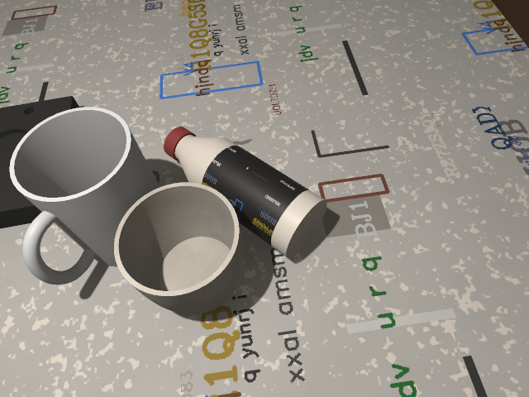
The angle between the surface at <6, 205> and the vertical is 89°.
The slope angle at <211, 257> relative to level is 0°.
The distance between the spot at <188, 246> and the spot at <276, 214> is 3.6 inches.
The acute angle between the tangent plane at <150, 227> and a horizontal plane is 86°.
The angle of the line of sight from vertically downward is 32°.
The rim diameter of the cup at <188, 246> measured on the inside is 3.1 inches.
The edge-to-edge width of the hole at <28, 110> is 0.4 inches.
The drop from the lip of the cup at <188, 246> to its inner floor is 2.7 inches.
